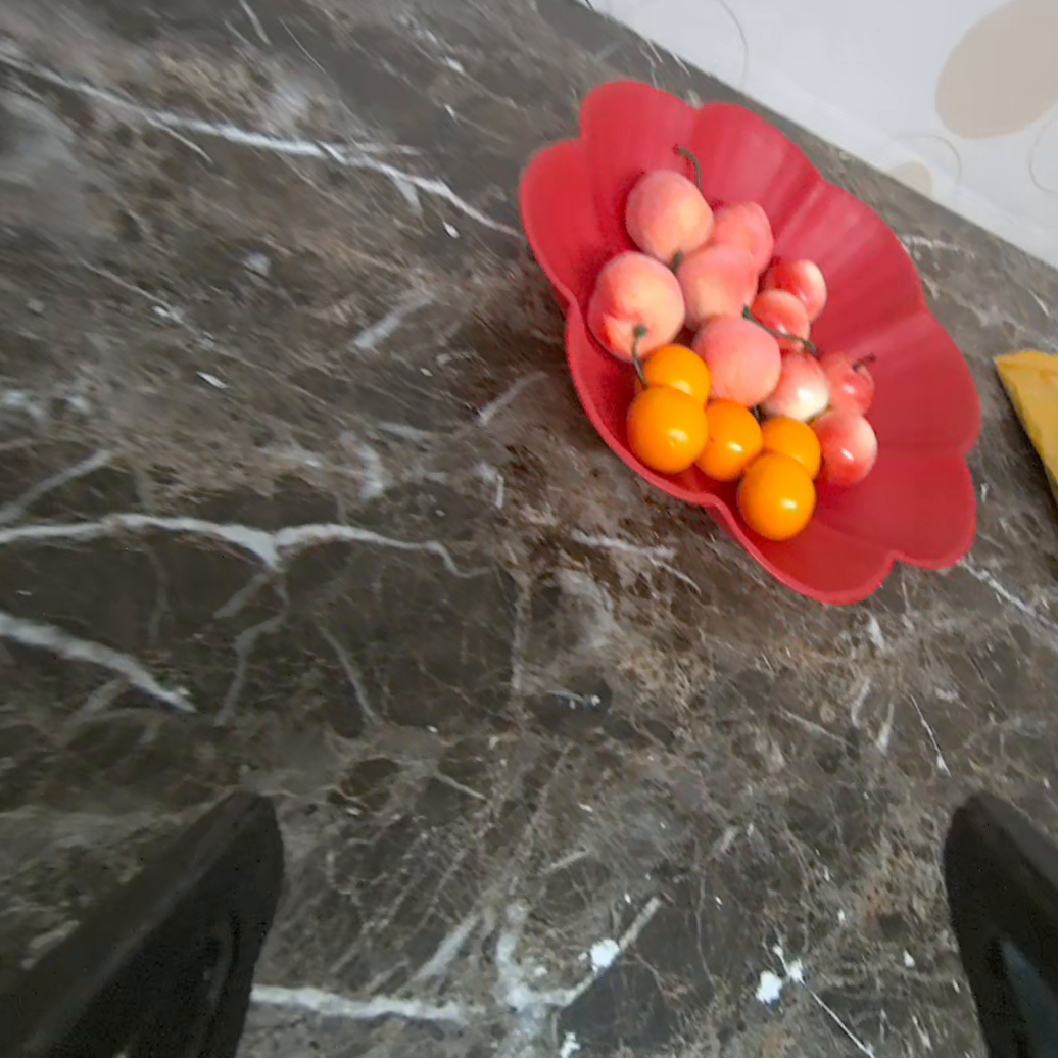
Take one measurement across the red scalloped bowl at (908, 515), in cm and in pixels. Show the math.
Real size: about 24.7 cm
Opposite edges: (537, 153), (974, 533)
Size in the image = sqrt((974 - 537)^2 + (533 - 153)^2) = 579 px
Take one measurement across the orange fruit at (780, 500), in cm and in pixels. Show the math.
Real size: about 3.2 cm
Opposite edges: (748, 468), (805, 525)
Size in the image = sqrt((805 - 748)^2 + (525 - 468)^2) = 81 px
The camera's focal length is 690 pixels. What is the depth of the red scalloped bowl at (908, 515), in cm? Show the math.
Distance = focal length * real size / size in the image = 690 * 24.7 / 579 = 29.4 cm
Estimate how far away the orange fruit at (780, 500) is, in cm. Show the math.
Distance = focal length * real size / size in the image = 690 * 3.2 / 81 = 27.3 cm
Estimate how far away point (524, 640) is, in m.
0.24
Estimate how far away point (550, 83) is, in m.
0.39
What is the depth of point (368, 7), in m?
0.34
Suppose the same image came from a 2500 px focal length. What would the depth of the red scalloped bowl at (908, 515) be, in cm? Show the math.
Distance = focal length * real size / size in the image = 2500 * 24.7 / 579 = 106.6 cm
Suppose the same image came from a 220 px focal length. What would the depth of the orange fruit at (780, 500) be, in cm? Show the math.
Distance = focal length * real size / size in the image = 220 * 3.2 / 81 = 8.7 cm
